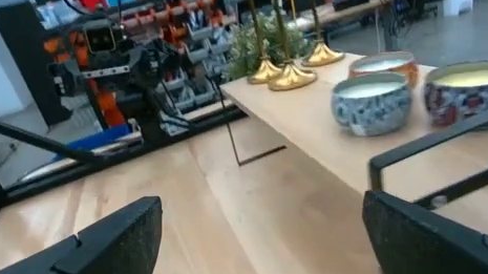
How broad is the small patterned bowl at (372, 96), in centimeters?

5.8cm

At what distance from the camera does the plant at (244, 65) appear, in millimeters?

669mm

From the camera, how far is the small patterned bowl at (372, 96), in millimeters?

252mm

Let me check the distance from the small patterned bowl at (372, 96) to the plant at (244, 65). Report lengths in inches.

17.4in

